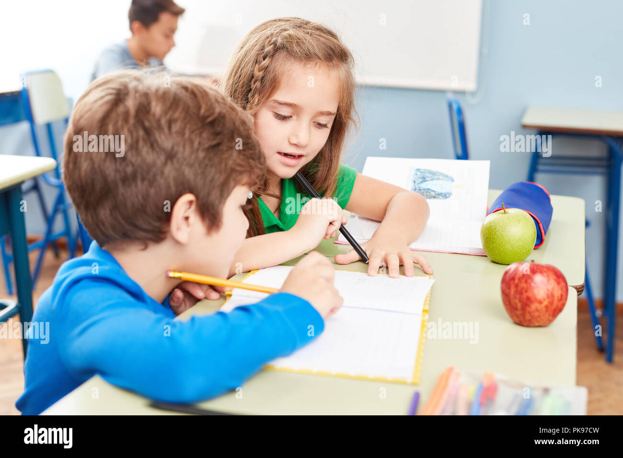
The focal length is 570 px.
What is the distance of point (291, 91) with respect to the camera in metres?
1.06

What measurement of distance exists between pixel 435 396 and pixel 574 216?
813 mm

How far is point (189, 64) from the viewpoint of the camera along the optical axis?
115 inches

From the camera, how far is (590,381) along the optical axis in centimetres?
210

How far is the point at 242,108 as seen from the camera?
1.11 metres

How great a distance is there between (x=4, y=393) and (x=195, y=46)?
1.82 m

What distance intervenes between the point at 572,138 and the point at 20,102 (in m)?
2.47

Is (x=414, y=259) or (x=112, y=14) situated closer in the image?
(x=414, y=259)

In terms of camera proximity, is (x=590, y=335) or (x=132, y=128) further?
(x=590, y=335)

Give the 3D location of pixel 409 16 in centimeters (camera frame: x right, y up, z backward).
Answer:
(44, 96, -258)

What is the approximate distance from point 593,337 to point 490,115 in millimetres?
1056

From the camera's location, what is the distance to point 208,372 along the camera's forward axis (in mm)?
557

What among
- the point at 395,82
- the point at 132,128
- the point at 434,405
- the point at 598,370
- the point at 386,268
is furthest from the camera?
the point at 395,82

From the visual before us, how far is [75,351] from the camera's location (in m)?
0.59

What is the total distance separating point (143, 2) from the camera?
8.54 ft

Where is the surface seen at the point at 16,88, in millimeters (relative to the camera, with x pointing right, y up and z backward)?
(-1315, 625, -2559)

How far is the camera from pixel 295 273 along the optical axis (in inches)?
28.7

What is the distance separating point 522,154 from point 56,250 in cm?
247

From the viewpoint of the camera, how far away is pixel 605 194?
252 centimetres

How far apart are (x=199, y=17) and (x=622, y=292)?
93.9 inches

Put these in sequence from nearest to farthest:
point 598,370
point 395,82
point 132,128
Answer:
point 132,128
point 598,370
point 395,82

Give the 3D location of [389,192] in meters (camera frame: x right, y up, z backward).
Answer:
(0.17, 0.08, -1.22)
